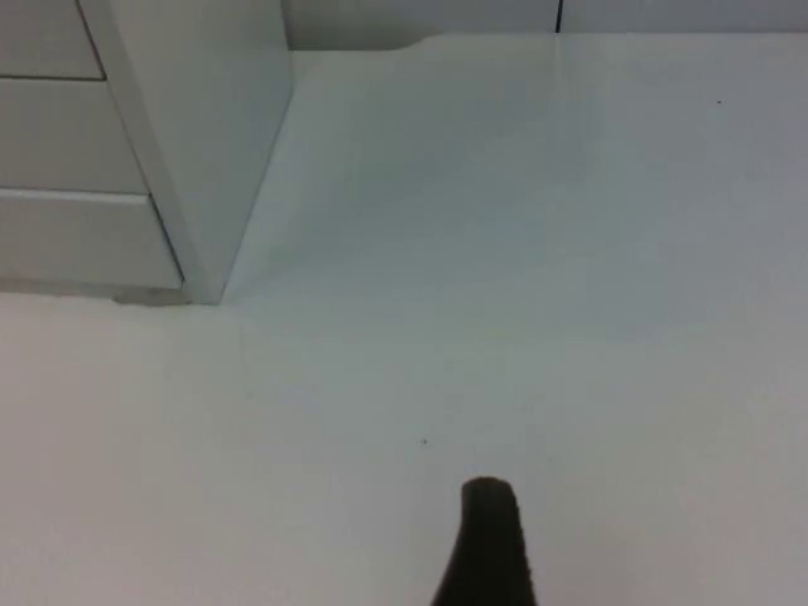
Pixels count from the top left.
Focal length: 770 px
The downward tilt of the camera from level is 48 degrees.
